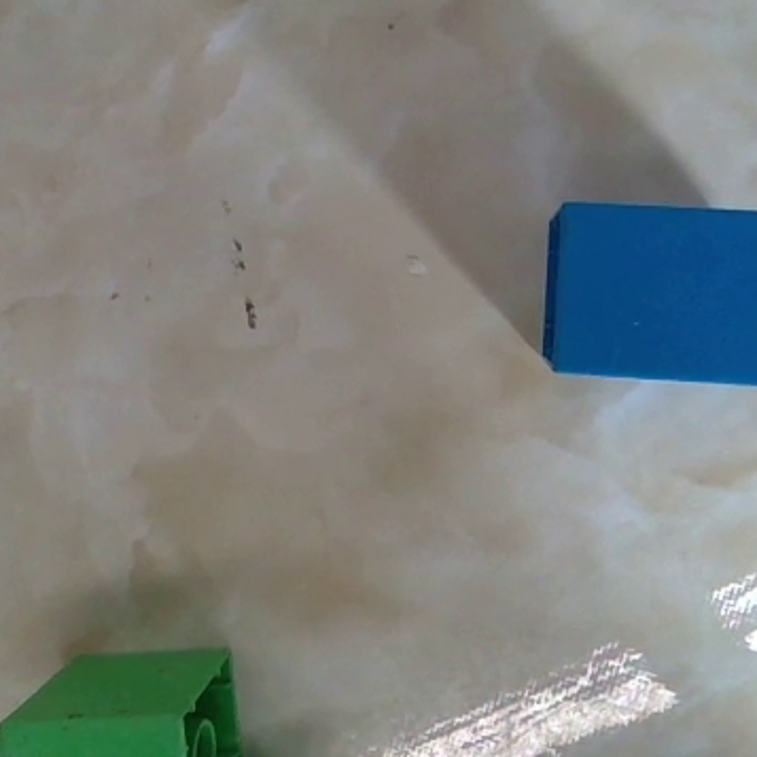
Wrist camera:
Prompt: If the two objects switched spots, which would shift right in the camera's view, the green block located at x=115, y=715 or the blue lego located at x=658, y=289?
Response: The green block

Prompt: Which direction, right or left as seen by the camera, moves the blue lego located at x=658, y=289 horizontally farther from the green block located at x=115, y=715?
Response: Right

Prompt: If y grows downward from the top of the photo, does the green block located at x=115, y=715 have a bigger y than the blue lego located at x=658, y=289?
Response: Yes

